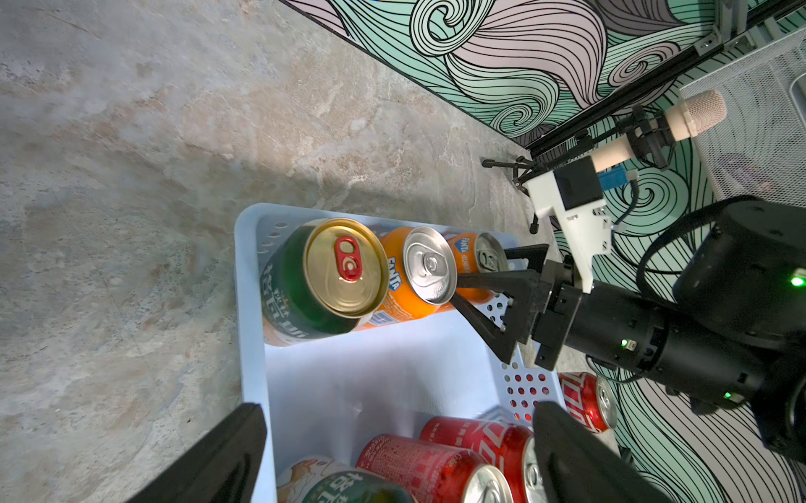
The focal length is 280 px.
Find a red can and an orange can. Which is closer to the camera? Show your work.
Red can: at (589, 395), depth ≈ 33.7 cm
Orange can: at (418, 250), depth ≈ 20.0 cm
Comparison: 20.0 < 33.7
Closer: orange can
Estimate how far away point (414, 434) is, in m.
0.291
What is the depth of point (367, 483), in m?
0.155
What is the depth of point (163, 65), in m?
0.234
